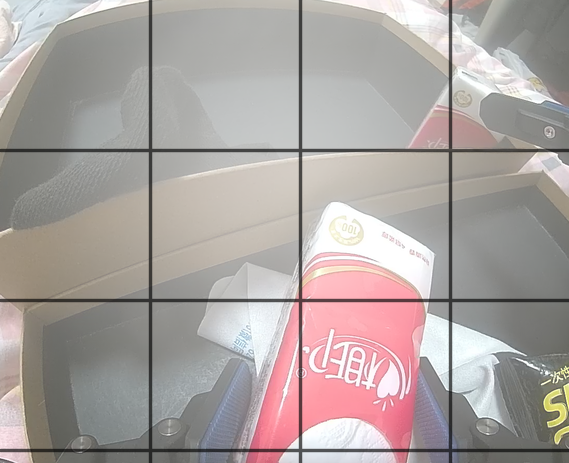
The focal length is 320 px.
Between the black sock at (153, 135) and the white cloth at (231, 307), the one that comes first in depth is the black sock.
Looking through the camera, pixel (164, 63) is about 24.5 centimeters away.
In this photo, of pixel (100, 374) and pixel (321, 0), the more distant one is pixel (321, 0).
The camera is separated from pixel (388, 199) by 13.9 centimeters.
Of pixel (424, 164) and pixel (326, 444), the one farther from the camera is pixel (424, 164).
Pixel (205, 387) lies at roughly 11.6 centimeters from the camera.
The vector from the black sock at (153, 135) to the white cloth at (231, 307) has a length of 7.8 centimeters.
